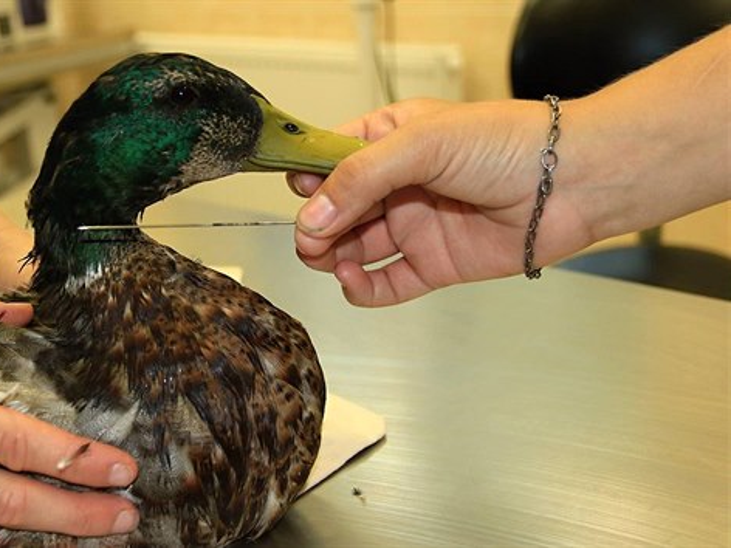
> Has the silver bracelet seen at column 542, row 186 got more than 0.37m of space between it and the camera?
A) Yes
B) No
A
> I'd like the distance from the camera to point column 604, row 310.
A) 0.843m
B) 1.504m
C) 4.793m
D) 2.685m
A
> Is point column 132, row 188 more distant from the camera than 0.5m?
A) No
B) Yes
B
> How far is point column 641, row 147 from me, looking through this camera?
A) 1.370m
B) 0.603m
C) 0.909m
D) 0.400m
B
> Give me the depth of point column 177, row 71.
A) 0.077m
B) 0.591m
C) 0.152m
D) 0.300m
B
